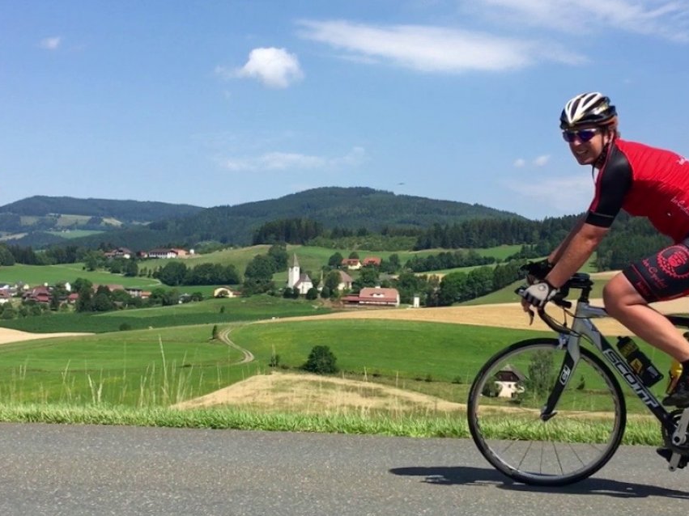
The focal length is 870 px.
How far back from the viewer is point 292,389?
14990 millimetres

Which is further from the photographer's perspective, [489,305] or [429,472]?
[489,305]

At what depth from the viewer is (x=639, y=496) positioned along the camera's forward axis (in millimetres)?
4588

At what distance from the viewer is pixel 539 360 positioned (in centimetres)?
530

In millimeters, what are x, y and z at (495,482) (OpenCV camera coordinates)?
(865, 1291, 4968)

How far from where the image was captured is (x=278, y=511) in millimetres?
4178

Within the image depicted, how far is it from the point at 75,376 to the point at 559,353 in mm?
34642

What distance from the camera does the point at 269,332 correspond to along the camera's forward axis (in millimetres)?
58724

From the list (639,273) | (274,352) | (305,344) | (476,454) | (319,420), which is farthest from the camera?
(305,344)

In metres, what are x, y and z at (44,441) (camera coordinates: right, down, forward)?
(-2.05, 1.26, 6.01)

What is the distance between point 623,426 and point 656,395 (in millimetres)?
276

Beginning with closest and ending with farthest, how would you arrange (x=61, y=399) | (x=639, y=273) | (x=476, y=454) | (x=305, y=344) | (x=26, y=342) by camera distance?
1. (x=639, y=273)
2. (x=476, y=454)
3. (x=61, y=399)
4. (x=305, y=344)
5. (x=26, y=342)

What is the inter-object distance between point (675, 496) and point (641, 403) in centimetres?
64

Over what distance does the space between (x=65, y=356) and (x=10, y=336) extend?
1784 centimetres

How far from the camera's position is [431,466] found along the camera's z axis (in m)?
5.32

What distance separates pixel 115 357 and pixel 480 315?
2388 centimetres

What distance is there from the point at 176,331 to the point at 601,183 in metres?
62.4

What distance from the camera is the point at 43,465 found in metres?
5.24

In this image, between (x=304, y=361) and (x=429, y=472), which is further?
(x=304, y=361)

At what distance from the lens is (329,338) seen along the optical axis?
183 feet

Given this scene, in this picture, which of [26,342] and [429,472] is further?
[26,342]

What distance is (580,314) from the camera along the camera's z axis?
5.11 m

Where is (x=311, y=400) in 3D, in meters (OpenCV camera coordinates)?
(-0.40, 1.73, 10.52)
